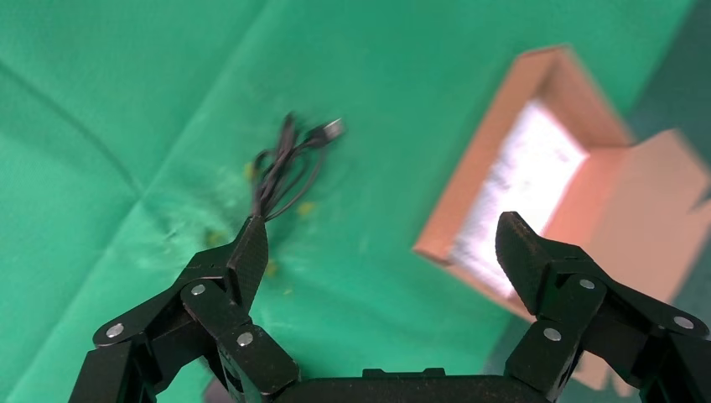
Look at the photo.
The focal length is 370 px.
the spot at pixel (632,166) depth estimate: 0.47 m
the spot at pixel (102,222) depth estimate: 0.27 m
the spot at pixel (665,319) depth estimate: 0.09 m
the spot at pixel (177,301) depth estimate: 0.10 m
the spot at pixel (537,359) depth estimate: 0.07 m
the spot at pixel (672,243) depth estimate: 0.54 m
